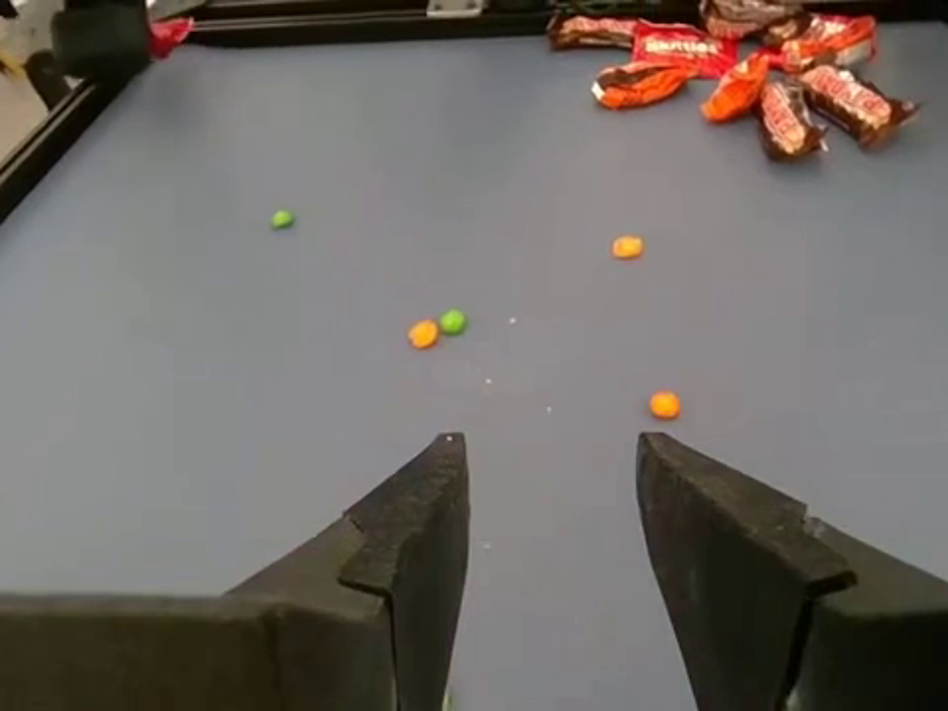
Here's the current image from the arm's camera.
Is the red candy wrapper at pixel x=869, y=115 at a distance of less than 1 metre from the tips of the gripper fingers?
Yes.
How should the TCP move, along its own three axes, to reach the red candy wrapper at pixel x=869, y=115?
23.8 cm right, then 6.5 cm up, then 35.7 cm forward.
